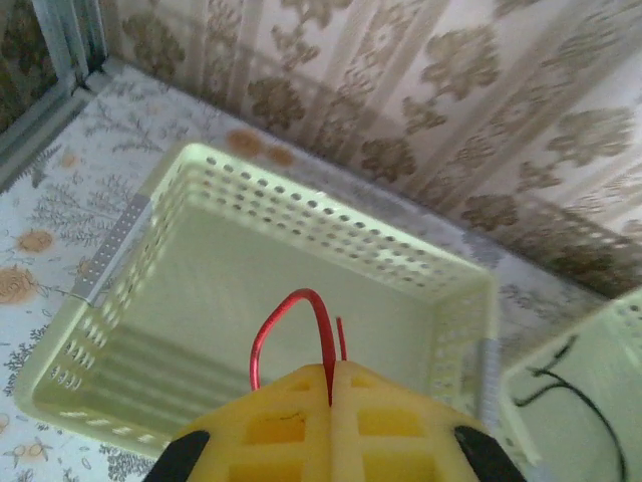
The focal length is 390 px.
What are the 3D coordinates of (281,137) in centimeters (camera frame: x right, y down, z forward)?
(-5.2, -12.6, 47.1)

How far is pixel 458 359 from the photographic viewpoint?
1.095 ft

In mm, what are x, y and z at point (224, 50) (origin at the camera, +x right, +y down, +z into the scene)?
(-102, -195, 396)

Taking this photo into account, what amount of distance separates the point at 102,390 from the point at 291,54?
0.332 meters

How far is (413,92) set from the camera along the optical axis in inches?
14.74

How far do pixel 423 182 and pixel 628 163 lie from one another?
0.645ft

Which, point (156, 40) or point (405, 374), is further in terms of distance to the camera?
point (156, 40)

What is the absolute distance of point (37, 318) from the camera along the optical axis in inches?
11.40

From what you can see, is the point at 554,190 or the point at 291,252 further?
the point at 554,190

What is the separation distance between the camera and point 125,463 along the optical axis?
0.270 metres

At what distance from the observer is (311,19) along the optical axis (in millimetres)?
345

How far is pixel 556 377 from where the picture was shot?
16.44 inches

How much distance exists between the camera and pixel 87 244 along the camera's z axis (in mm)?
324

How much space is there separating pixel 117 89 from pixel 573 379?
0.575 metres

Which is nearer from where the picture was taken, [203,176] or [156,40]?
[203,176]

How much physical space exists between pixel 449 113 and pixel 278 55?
0.585 ft

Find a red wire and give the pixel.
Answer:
(326, 338)

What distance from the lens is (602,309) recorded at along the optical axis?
0.468m
